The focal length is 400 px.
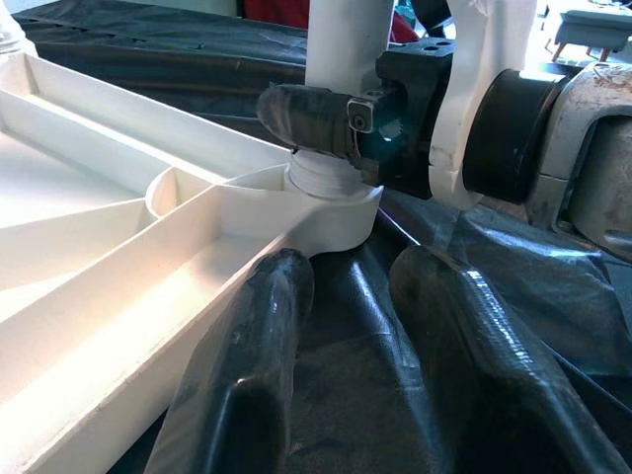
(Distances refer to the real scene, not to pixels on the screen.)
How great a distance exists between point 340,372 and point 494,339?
10.6 centimetres

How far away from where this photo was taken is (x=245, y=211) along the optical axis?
198 millimetres

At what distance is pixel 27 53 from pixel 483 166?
0.337 m

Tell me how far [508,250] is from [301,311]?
0.618 ft

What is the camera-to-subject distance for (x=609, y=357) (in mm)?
179

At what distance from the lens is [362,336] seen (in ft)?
0.559

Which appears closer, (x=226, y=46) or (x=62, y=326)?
(x=62, y=326)

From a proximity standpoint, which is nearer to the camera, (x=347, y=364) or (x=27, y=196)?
(x=347, y=364)

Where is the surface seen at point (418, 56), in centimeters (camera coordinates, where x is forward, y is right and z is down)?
(13.2, 3.2, -5.9)

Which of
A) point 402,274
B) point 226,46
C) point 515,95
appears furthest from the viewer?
point 226,46

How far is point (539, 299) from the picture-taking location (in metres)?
0.202

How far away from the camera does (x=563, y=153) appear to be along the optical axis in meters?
0.113

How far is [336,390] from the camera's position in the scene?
150 millimetres

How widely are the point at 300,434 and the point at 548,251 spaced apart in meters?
0.181

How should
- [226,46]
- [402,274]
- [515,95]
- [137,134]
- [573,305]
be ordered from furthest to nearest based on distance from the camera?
[226,46], [137,134], [573,305], [515,95], [402,274]

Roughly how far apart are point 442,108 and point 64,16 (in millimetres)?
572

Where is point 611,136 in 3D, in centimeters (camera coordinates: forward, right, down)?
(10.4, 7.7, -2.6)

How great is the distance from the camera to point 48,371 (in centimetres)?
13.3

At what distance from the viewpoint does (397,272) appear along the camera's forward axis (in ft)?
0.317

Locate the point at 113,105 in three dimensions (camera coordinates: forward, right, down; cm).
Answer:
(26.1, -14.2, -8.6)

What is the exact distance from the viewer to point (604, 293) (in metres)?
0.208

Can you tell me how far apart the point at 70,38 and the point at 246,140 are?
34.9 cm
